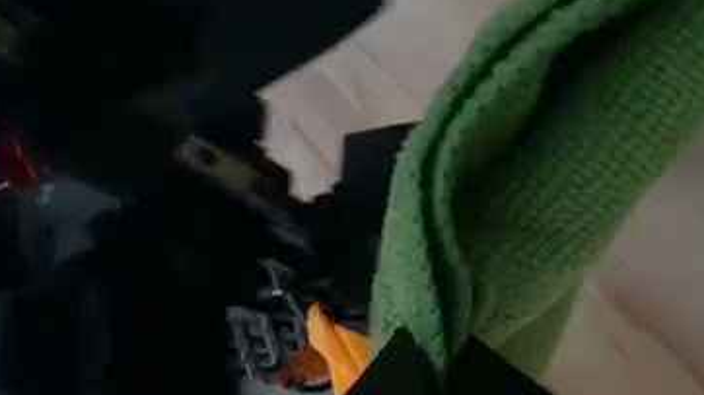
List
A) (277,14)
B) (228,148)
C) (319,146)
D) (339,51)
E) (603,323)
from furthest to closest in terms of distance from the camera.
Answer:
(319,146), (339,51), (603,323), (228,148), (277,14)

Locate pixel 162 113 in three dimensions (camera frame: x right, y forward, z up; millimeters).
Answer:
(-44, 153, 19)

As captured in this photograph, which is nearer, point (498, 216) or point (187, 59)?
point (498, 216)

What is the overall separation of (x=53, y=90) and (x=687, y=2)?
132 mm

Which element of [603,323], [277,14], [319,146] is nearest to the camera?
[277,14]

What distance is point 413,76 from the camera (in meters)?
0.32

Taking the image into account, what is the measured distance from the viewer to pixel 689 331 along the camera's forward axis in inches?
8.31

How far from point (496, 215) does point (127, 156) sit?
0.292ft

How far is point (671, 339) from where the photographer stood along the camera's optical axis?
8.65 inches

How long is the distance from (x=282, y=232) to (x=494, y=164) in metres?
0.10

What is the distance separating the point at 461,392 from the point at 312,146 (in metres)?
0.43

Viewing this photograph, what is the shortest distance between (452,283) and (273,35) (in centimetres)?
7.2

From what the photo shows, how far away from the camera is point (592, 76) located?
0.11 m

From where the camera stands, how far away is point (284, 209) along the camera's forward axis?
20.5cm

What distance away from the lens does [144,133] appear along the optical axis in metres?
0.15

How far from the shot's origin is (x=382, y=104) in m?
0.36

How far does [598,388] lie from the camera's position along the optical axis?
0.27 metres

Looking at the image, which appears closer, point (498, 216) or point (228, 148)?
point (498, 216)

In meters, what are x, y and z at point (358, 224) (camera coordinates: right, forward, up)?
(0.002, 0.207, -0.009)

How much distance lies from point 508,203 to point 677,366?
6.18 inches

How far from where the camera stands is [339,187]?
220 mm

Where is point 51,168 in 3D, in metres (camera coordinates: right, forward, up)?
(-0.066, 0.144, 0.006)

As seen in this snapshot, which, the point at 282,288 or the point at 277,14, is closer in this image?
the point at 277,14
